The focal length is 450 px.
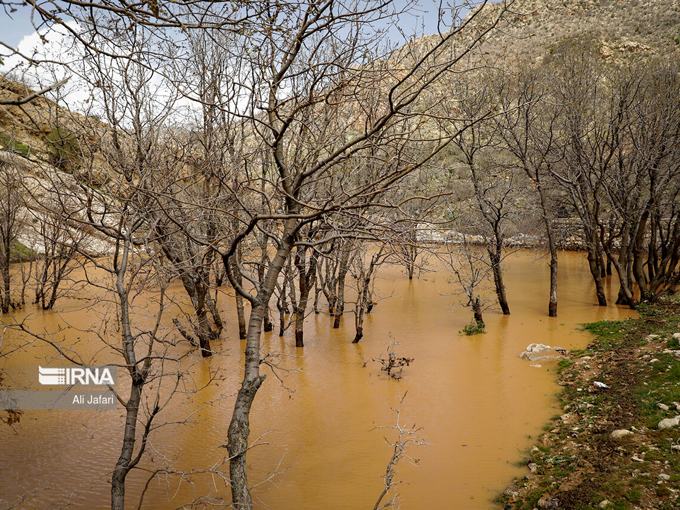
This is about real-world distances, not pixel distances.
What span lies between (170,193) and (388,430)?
17.0 feet

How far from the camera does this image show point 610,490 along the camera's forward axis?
4.49 m

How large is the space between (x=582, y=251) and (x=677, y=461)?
21.2m

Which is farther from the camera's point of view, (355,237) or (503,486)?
(503,486)

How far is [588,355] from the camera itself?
9144 millimetres

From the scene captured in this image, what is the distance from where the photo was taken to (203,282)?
5.15 metres

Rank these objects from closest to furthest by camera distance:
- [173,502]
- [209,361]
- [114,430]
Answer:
[173,502], [114,430], [209,361]

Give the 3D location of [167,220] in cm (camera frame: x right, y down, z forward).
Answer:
(-205, -40, 540)

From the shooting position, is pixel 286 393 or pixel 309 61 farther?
pixel 286 393

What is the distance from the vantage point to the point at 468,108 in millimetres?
11104

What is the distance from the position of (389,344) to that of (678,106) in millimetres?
9776

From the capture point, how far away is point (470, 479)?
580 cm

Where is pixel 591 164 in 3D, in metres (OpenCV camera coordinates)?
(7.22, -2.61, 12.82)

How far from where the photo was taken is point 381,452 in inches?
260

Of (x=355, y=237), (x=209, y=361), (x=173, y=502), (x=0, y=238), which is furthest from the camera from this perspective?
(x=0, y=238)

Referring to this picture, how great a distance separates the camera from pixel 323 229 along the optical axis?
410 cm

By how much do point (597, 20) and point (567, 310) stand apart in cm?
4318

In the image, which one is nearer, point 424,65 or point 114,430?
point 424,65

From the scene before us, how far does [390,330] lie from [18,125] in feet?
35.1

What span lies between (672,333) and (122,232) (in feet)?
31.1

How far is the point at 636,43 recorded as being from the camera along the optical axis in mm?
35701

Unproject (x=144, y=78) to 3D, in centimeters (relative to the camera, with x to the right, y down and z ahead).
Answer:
(-374, -337, 869)

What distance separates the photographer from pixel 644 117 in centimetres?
1162
